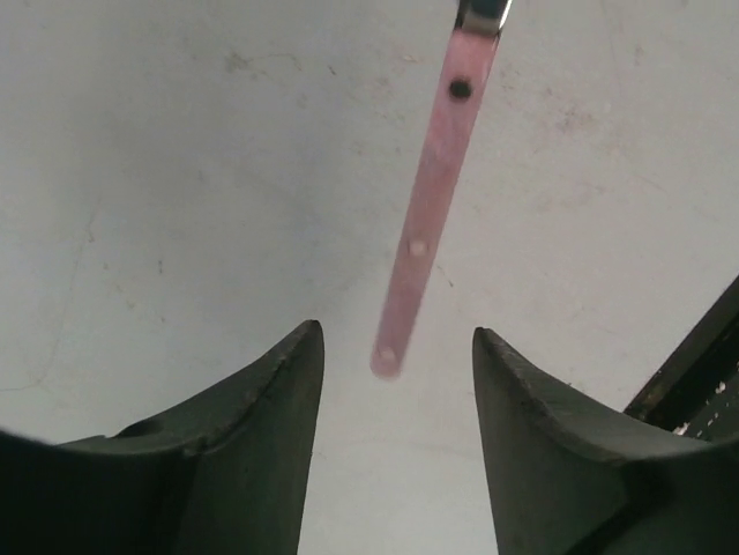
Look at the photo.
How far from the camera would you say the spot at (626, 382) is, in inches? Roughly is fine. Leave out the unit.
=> 10
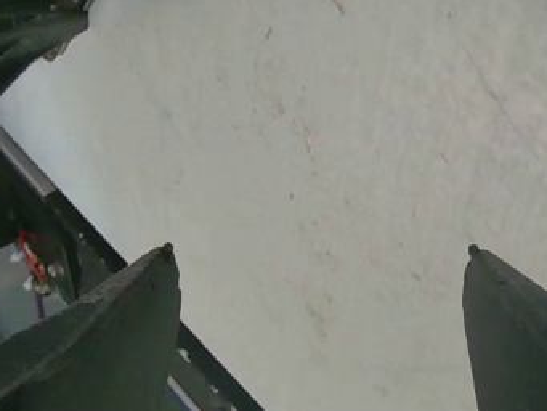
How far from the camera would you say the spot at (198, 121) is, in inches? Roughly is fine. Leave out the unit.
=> 12
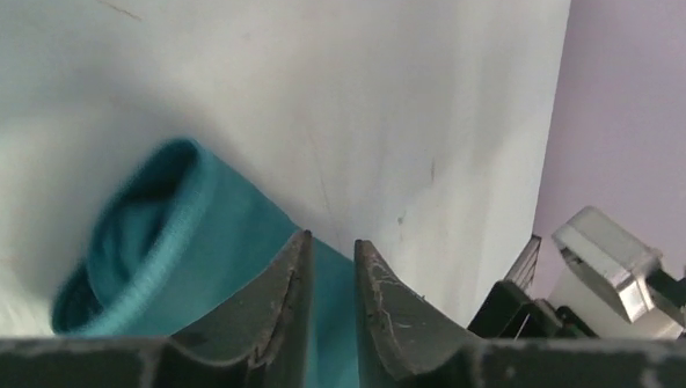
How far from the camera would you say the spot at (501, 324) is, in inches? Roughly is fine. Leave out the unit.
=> 10
